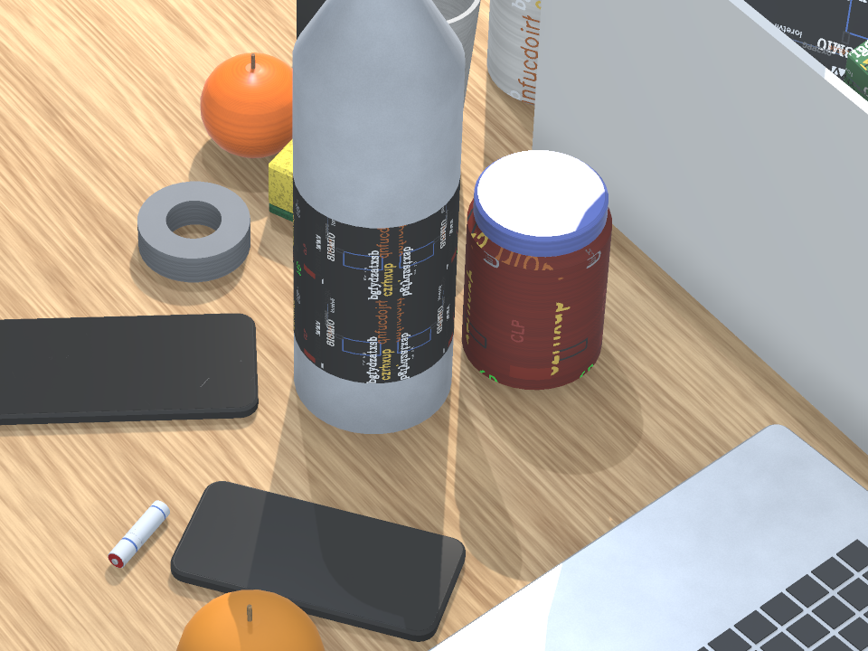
**Length of the jar at (536,269) (longest side) (metres)? Answer in JSON.**
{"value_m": 0.13}

**Length of the phone at (320,560) (longest side) (metres)? Answer in JSON.**
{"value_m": 0.15}

**Does the width of the jar at (536,269) exceed 0.046 meters? Answer in JSON.**
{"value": true}

**narrower than 0.1 meters, the roll of tape at (199,251)? Answer in JSON.**
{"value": true}

**I want to know how far the battery at (138,533) is from the camera. [metres] Answer in JSON.**
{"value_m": 1.76}

**Straight-line distance, the phone at (320,560) to the roll of tape at (199,251) (metres)? Answer in JSON.**
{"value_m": 0.23}

**Please compute the straight-line distance between the battery at (138,533) and the jar at (536,269). [metres] Answer in JSON.**
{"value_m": 0.25}

